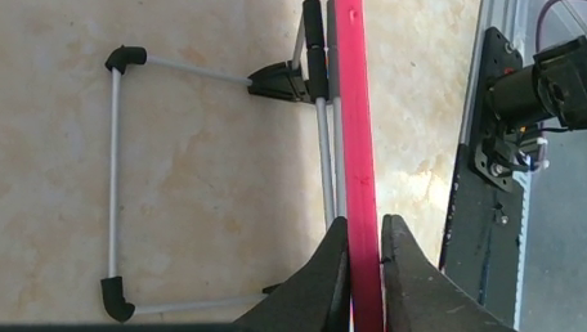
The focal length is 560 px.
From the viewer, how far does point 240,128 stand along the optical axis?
0.394 meters

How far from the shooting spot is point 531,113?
558 mm

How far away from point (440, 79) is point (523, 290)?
0.241 metres

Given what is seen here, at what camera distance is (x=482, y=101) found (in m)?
0.588

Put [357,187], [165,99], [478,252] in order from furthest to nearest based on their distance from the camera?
[478,252]
[165,99]
[357,187]

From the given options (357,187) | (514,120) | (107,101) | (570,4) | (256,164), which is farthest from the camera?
(570,4)

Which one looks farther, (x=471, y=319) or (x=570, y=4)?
(x=570, y=4)

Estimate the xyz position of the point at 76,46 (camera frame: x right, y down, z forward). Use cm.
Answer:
(-12.3, -6.9, 33.7)

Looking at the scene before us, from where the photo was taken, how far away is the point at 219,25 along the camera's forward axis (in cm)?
40.2

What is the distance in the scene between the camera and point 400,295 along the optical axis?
0.090 m

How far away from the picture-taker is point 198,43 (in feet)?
1.275

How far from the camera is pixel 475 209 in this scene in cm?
54.6

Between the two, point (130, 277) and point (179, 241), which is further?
point (179, 241)

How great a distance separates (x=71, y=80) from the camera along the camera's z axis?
13.04 inches

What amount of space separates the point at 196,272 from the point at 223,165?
2.83 inches

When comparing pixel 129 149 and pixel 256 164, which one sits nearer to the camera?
pixel 129 149

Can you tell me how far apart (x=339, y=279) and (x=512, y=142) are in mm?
559

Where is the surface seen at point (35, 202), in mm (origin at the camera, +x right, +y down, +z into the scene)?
(-131, 19, 306)

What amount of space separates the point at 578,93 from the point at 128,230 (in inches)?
16.25

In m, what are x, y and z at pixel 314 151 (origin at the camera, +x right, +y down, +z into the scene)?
(0.017, -0.012, 0.433)

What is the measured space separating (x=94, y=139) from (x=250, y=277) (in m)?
0.129

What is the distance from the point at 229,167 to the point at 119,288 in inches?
4.15

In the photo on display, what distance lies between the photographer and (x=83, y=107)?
332 millimetres
